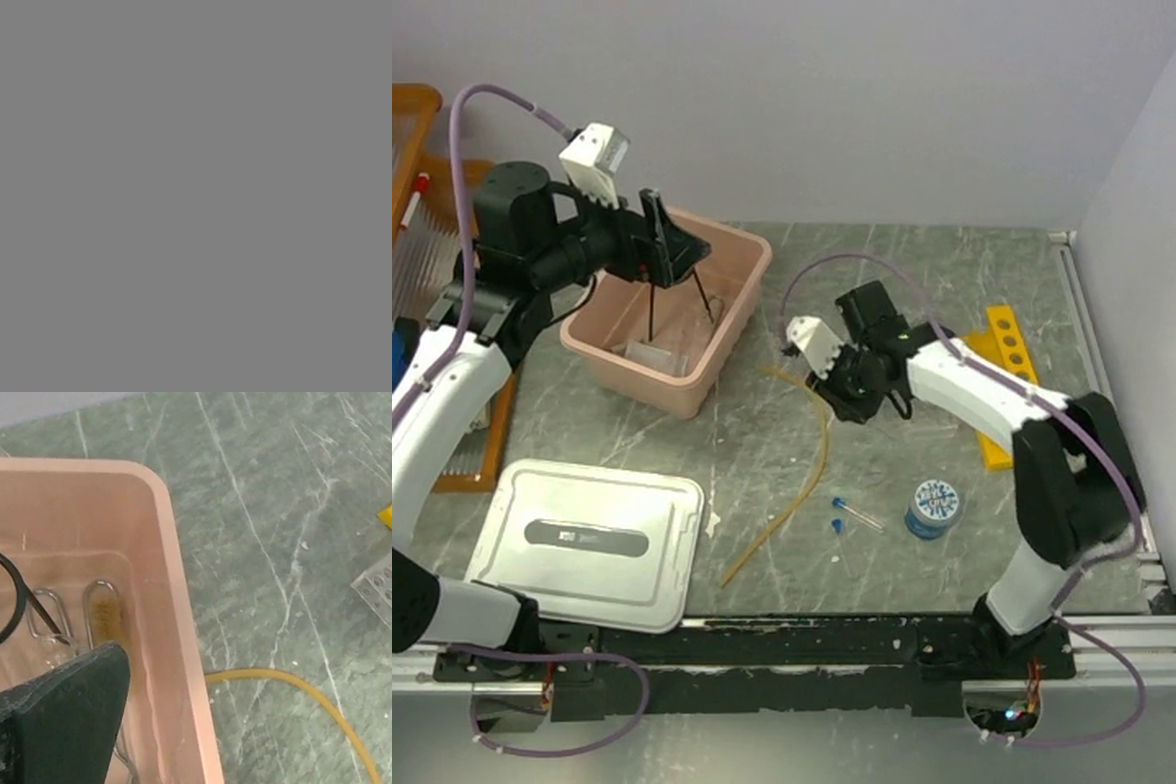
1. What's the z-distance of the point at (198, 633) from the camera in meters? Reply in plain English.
Approximately 0.504 meters.
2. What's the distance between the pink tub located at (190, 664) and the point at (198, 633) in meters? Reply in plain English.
approx 0.169 meters
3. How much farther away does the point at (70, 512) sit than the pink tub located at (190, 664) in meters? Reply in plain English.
About 0.087 meters further away.
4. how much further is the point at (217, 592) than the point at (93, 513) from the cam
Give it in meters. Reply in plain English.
The point at (217, 592) is 0.101 meters farther back.
